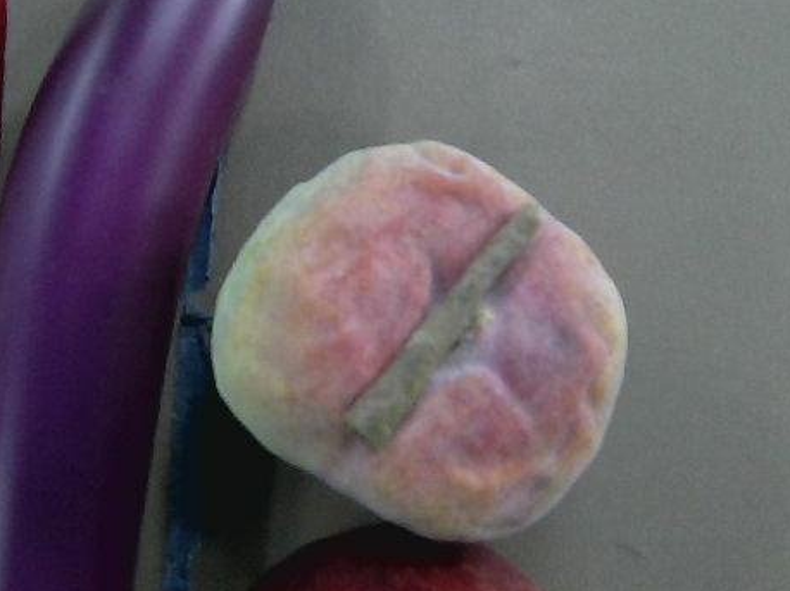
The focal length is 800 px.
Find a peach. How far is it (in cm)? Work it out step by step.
Position in the image: (437, 373)
Opposite edges: (252, 233), (601, 439)
Apparent span = √((601 − 252)² + (439 − 233)²) = 405 px
True span ≈ 7.3 cm
Distance = focal length × true span / apparent span = 800 × 7.3 / 405 = 14.4 cm
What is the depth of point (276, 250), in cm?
14.0
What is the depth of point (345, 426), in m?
0.133
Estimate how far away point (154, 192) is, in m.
0.172
